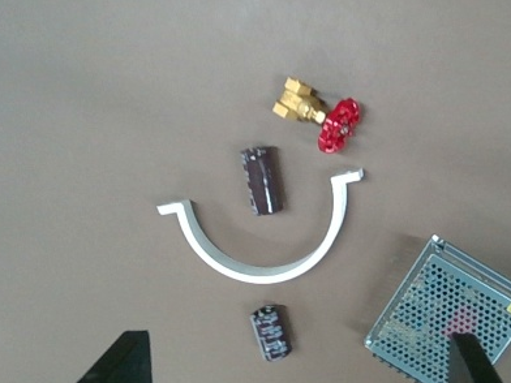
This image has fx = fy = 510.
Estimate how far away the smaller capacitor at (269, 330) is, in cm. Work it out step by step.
Actual size ≈ 5.1 cm
Opposite edges: (262, 307), (279, 358)
Size in the image = √((279 - 262)² + (358 - 307)²) = 54 px
Depth = focal length · actual size / size in the image = 510 · 5.1 / 54 = 48.2 cm
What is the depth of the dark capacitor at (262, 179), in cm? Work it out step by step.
Actual size ≈ 6.3 cm
Opposite edges: (257, 146), (269, 214)
Size in the image = √((269 - 257)² + (214 - 146)²) = 69 px
Depth = focal length · actual size / size in the image = 510 · 6.3 / 69 = 46.6 cm
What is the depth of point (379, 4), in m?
0.44
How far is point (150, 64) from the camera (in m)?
0.48
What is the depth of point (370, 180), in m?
0.47
